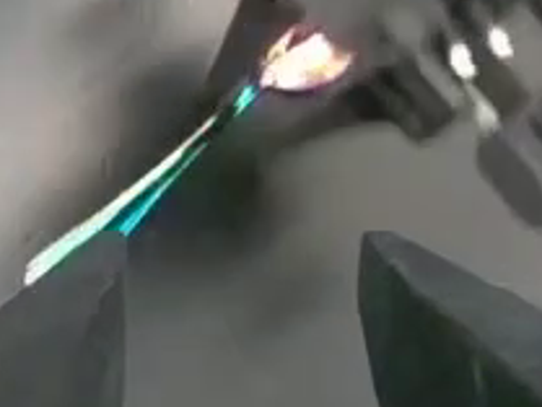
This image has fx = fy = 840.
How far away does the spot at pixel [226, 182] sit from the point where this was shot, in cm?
The depth is 32.1 centimetres.
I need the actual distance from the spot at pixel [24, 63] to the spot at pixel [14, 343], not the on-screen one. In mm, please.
I'd say 240 millimetres.
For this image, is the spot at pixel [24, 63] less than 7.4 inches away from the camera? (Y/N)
N
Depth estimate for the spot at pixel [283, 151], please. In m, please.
It's about 0.340 metres away.
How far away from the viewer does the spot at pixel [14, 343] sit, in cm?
That's 7.2 centimetres.
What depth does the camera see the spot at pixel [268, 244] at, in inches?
Approximately 12.6 inches.
